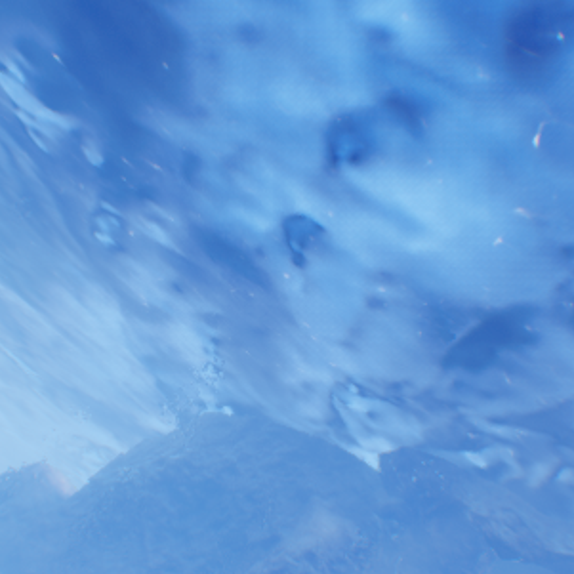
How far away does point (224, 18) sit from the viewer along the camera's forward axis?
902 cm

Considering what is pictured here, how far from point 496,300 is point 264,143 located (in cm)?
460

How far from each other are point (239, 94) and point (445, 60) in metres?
3.36

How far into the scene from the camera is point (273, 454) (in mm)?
18056

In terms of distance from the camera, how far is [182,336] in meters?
17.7

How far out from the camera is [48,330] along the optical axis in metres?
24.0

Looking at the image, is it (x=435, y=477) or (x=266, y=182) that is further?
(x=435, y=477)

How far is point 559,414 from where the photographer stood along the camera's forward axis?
11.6 meters

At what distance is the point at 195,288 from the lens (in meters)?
15.2

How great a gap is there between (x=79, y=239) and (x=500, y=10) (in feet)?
40.9

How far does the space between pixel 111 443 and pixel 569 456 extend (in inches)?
1039

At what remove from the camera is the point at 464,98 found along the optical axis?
8130 mm

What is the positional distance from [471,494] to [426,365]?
155 inches

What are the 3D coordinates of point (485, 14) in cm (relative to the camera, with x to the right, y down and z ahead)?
(215, -300, 731)

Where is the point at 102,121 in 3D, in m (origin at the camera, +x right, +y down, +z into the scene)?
(-3.75, -3.28, 12.18)

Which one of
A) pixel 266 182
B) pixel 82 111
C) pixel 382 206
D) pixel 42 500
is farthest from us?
pixel 42 500

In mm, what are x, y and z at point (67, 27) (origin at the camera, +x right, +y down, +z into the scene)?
(-3899, -4522, 10752)

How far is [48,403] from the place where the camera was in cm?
3413

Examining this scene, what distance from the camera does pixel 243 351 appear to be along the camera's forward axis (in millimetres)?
16369

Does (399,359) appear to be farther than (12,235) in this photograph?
No

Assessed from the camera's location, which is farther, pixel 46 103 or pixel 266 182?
pixel 46 103

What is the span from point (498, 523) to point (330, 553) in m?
4.29

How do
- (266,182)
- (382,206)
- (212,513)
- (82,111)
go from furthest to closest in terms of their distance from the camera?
(212,513) → (82,111) → (266,182) → (382,206)
